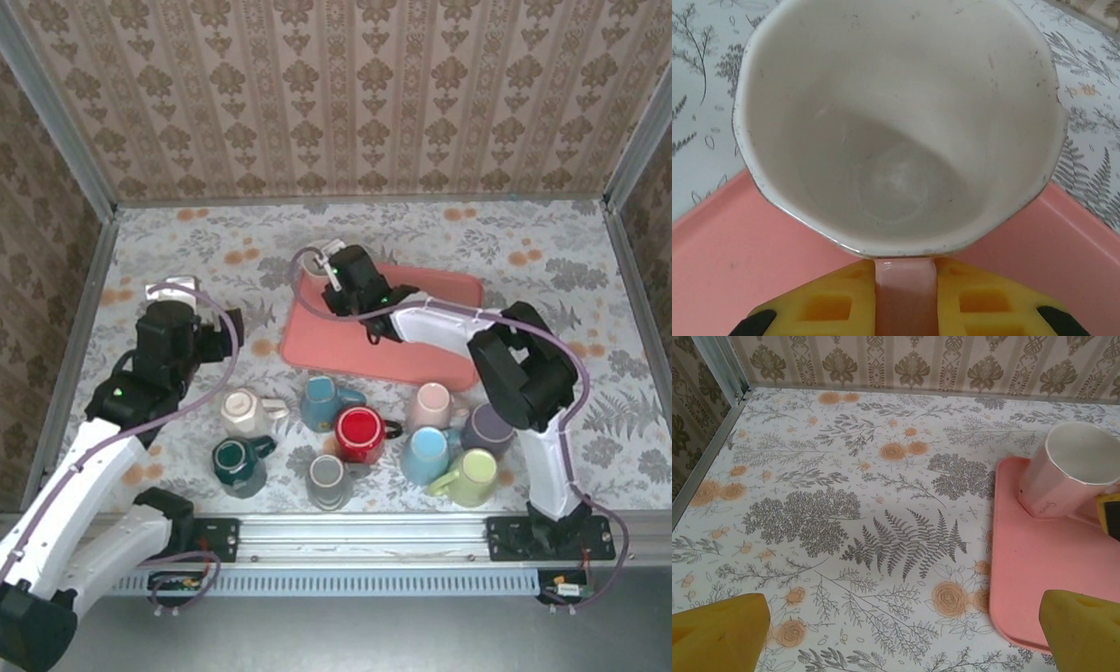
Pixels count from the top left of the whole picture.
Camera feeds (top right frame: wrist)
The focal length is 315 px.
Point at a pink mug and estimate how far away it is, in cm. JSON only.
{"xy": [899, 105], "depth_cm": 12.9}
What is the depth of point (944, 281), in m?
0.07
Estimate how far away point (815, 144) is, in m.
0.11
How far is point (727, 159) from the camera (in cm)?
18.2
